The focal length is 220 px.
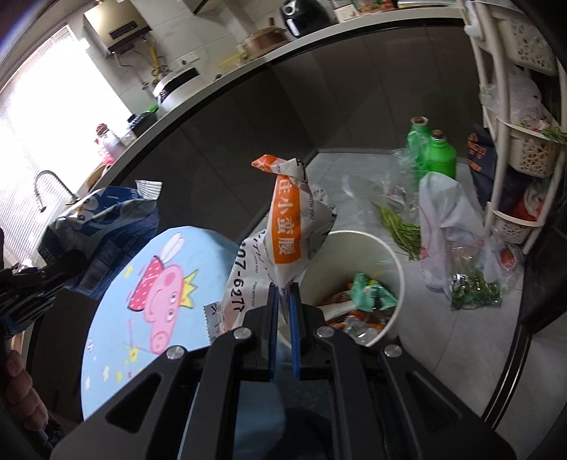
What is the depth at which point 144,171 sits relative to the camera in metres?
0.77

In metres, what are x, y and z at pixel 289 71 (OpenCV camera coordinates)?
(0.030, -0.955, 1.007)

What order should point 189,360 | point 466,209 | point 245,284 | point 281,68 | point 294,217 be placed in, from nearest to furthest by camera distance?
point 189,360, point 294,217, point 245,284, point 466,209, point 281,68

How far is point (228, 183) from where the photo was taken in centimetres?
107.9

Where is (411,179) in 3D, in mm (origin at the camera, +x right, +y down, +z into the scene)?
(448, -197, 654)

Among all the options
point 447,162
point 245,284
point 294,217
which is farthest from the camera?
point 447,162

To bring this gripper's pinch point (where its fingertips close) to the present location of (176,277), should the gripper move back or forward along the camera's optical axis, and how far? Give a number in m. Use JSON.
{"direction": "forward", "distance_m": 0.176}

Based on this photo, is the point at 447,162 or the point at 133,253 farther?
the point at 447,162

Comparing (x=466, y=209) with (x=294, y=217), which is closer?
(x=294, y=217)

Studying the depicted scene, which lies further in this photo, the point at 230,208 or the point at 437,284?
the point at 230,208

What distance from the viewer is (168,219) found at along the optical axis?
2.962 feet

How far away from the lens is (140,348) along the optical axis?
0.25m

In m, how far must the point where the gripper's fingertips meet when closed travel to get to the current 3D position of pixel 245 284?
0.03

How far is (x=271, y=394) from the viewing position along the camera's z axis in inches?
7.01

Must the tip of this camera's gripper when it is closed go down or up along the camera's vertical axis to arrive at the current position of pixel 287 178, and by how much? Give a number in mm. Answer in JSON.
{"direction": "up", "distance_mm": 63}

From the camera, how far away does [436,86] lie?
599 mm

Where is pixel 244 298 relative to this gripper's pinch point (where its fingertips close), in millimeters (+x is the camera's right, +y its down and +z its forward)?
(-26, 3, 1)

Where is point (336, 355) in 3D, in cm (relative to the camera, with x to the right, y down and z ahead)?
(1.8, 4.1, 6.5)

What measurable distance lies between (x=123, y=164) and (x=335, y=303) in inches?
36.61

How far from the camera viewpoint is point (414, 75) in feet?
2.05

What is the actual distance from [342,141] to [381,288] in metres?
1.17

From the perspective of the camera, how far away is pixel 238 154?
107.5 centimetres

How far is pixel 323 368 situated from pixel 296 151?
1.42 meters

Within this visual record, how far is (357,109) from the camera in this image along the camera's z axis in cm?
99.4

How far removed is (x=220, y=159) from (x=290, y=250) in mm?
1041

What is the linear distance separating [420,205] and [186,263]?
0.68m

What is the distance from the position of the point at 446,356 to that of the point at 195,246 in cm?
73.9
